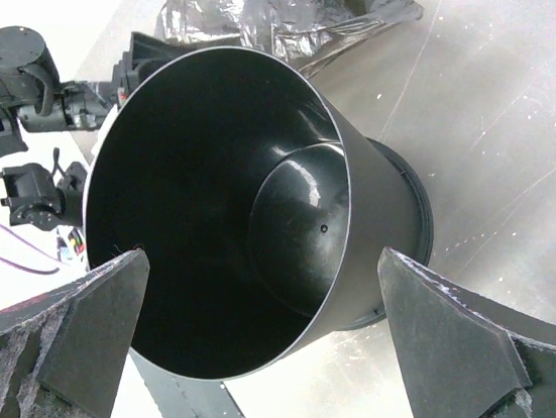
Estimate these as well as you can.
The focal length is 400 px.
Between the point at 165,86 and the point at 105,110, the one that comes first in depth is the point at 165,86.
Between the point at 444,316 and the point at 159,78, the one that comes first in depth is the point at 444,316.
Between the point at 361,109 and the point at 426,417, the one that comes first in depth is the point at 426,417.
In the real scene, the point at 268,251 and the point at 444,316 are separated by 401 mm, point to point.
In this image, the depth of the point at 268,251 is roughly 493 mm.
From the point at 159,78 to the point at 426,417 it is 269 mm.
